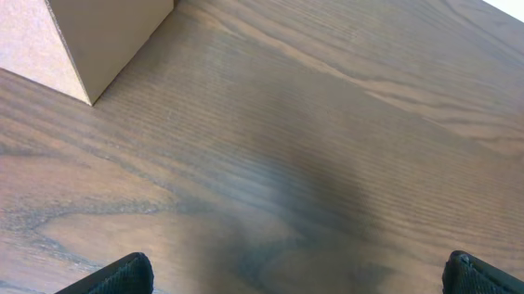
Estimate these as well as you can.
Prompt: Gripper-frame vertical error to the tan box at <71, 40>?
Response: up by 65 mm

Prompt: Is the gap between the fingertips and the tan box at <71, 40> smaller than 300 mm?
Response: yes

